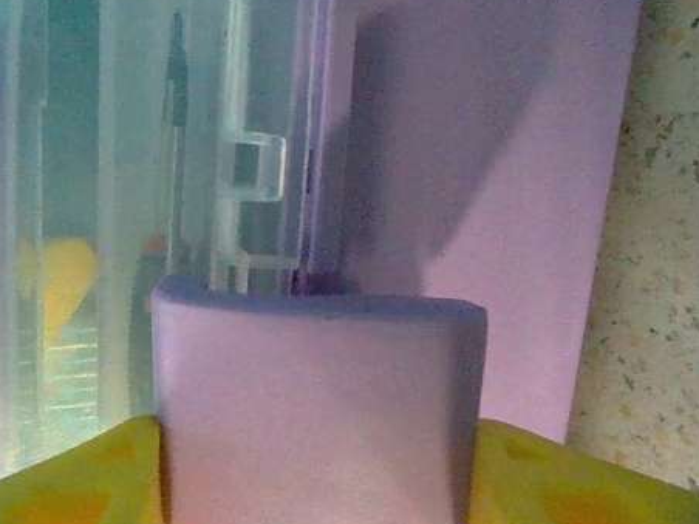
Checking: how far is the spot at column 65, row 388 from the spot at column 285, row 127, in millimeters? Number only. 54
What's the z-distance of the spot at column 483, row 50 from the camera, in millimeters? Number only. 105
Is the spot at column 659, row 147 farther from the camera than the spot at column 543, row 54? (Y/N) Y
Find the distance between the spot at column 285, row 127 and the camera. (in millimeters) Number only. 91
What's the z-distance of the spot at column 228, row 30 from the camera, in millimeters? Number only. 86
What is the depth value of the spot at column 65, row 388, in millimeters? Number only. 94
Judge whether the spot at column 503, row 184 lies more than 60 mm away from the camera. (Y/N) Y
